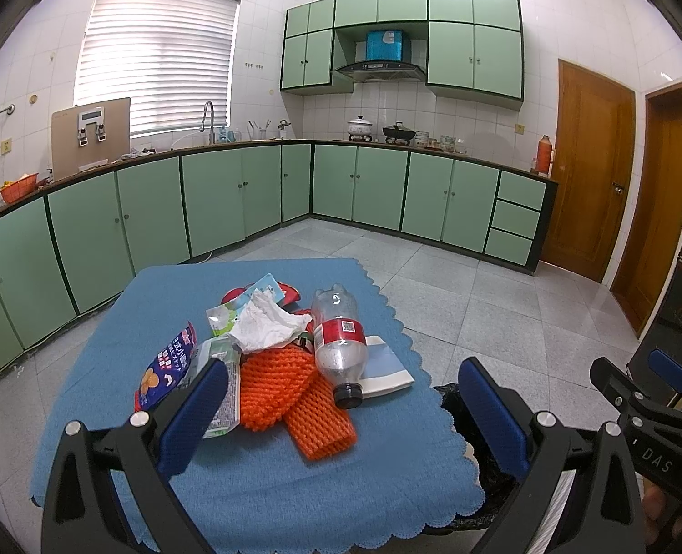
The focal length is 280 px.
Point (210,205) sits 1.67 metres from the camera.
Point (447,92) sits 1.86 metres from the camera.
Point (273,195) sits 2.17 metres from the camera.
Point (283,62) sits 2.25 metres from the camera.
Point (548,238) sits 2.04 metres from the camera.
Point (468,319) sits 1.32 metres from the camera.
